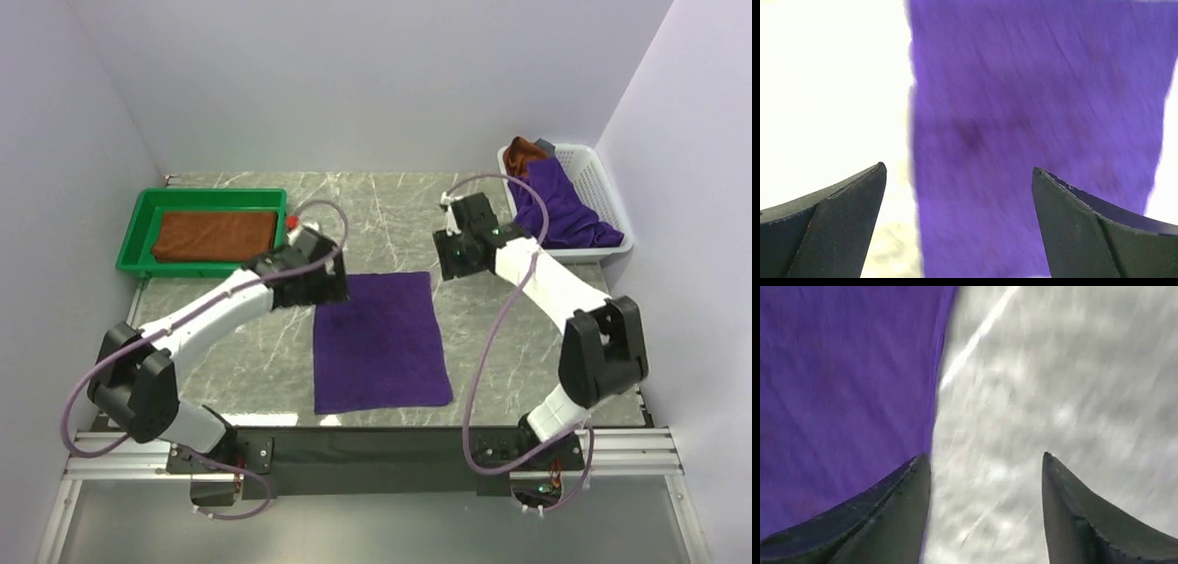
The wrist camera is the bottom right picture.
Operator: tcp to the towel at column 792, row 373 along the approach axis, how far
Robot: 90 millimeters
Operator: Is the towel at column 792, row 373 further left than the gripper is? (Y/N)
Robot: Y
